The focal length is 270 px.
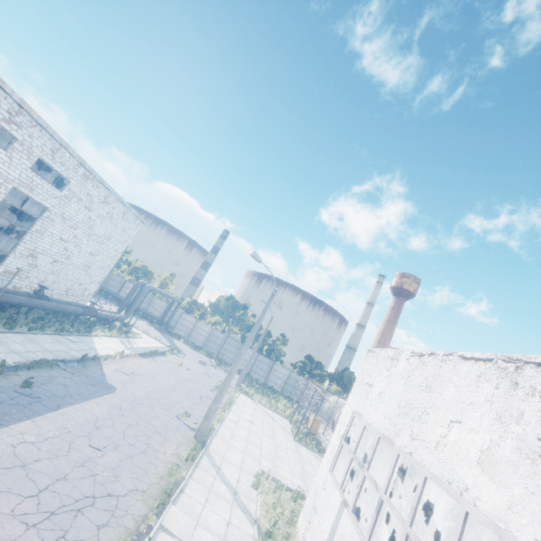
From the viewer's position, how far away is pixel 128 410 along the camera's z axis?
13156 millimetres

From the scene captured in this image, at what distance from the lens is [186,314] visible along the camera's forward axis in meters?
45.7

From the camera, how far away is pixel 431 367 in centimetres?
763

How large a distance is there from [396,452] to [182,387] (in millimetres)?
17170

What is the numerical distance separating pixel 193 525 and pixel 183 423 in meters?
6.91

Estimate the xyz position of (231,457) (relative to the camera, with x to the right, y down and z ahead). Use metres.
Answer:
(-2.03, 9.66, 13.96)

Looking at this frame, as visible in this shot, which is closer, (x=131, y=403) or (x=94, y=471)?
(x=94, y=471)

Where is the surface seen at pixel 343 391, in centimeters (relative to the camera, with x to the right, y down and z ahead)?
(1246, 2067, 4609)

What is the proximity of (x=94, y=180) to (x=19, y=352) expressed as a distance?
49.7ft

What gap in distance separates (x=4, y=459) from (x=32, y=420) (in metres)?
2.12

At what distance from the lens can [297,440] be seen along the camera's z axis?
22500 millimetres

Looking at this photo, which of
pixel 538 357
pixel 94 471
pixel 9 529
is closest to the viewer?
pixel 538 357

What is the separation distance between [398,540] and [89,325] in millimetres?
24310

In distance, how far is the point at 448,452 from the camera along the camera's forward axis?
5.67 meters

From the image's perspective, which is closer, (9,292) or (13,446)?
(13,446)

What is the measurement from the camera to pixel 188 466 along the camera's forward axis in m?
11.3

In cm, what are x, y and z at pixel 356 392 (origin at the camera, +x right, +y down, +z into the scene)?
(377, 536, 1188)

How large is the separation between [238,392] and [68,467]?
69.5 feet

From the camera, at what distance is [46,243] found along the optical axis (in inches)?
837

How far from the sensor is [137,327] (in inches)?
1300

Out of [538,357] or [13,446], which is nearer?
[538,357]

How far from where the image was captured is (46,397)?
10.7 metres

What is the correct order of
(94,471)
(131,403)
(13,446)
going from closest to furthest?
(13,446)
(94,471)
(131,403)
